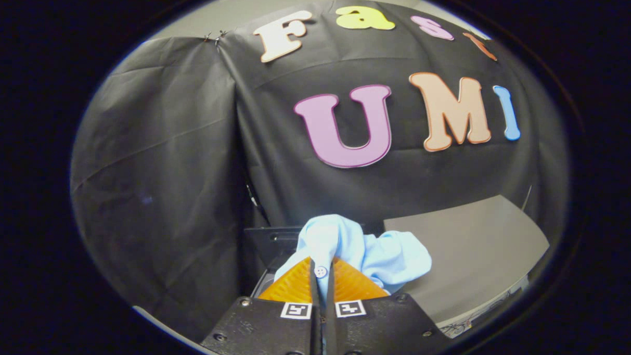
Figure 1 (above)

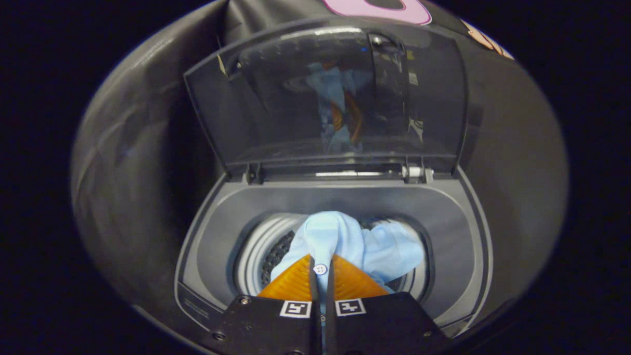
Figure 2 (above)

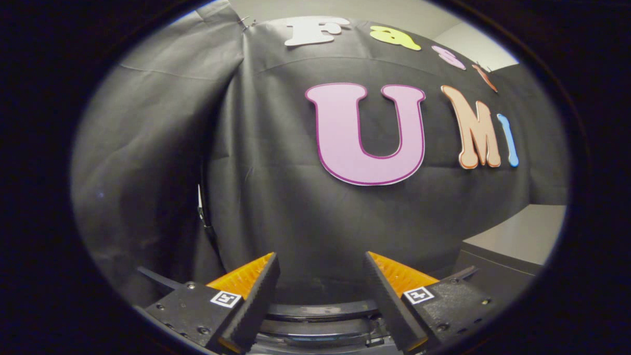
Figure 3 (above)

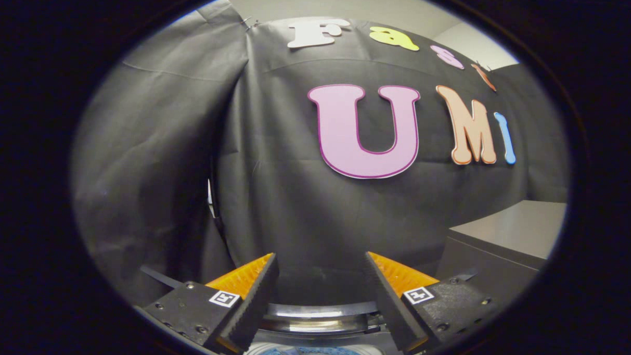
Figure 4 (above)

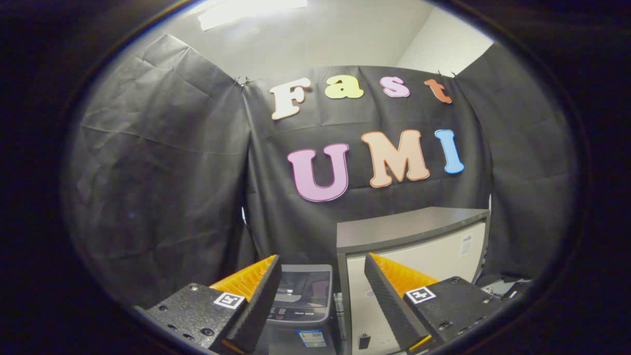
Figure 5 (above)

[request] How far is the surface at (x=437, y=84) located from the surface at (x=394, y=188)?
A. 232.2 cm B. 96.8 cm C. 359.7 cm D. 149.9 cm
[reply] B
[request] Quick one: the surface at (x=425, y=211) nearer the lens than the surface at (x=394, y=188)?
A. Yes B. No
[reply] A
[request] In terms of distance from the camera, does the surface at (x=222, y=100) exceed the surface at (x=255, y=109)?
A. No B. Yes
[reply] A
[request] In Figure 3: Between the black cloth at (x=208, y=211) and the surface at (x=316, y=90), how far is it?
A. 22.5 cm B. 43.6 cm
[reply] B
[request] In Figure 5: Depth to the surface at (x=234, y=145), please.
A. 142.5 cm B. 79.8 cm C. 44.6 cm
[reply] B
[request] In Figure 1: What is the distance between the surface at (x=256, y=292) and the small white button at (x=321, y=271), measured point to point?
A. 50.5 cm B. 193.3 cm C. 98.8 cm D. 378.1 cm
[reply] A
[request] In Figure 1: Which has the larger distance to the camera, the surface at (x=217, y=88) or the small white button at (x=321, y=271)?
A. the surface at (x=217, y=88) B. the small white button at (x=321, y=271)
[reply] A
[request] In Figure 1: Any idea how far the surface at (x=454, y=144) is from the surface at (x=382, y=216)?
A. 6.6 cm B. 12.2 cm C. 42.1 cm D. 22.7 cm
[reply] C
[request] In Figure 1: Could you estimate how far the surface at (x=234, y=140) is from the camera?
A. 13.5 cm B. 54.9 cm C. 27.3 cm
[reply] B
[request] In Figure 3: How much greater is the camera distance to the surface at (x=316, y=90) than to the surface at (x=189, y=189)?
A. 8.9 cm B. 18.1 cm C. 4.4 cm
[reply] A
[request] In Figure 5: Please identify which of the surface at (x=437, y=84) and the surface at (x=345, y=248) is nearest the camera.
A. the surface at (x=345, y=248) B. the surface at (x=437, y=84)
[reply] A
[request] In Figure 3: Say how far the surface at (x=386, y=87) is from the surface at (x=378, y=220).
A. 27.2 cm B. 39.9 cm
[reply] B
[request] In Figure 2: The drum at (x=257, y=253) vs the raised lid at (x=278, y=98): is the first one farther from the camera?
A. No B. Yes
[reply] B
